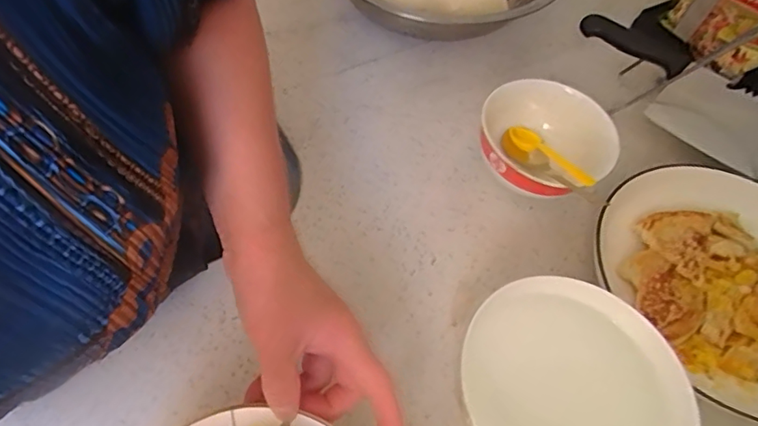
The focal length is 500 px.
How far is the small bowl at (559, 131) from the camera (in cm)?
45.8
